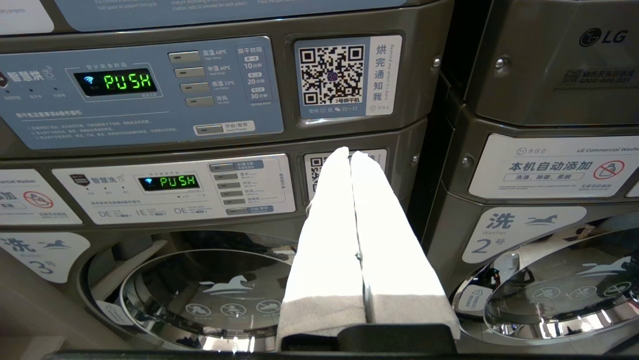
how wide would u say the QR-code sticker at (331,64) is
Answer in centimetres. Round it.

6 centimeters

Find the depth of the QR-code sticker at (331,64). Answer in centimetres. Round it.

31 centimeters

